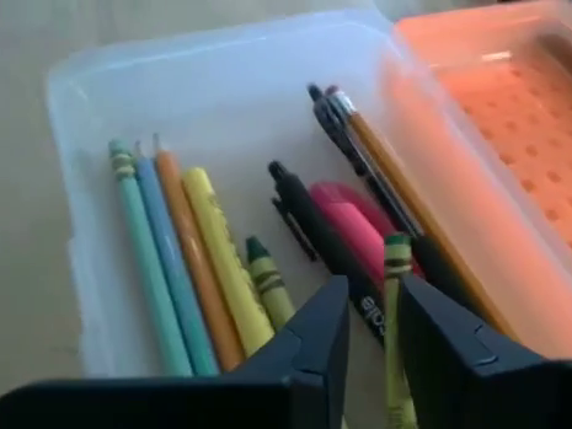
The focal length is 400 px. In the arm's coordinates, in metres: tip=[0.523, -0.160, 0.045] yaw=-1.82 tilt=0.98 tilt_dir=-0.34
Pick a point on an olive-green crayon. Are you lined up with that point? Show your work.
Olive-green crayon: at (395, 277)
Spot straight below the gripper: (351, 335)
Offset right in the image ≈ 0.004 m
Offset up in the image ≈ 0.000 m
Image right, in the arm's axes = (cos(yaw), sin(yaw)) = (cos(-1.82), sin(-1.82)) = (-0.247, -0.969)
Image up, in the arm's axes = (-sin(yaw), cos(yaw)) = (0.969, -0.247)
Move = offset right × image right + offset up × image up = 0.004 × (-0.247, -0.969) + 0.000 × (0.969, -0.247) = (-0.001, -0.004) m
New position = tip + move = (0.523, -0.160) + (-0.001, -0.004) = (0.522, -0.164) m
Length of the move = √((-0.001)² + (-0.004)²) = 0.004 m
Lined up (within 0.02 m)? 0.004 < 0.02, so yes
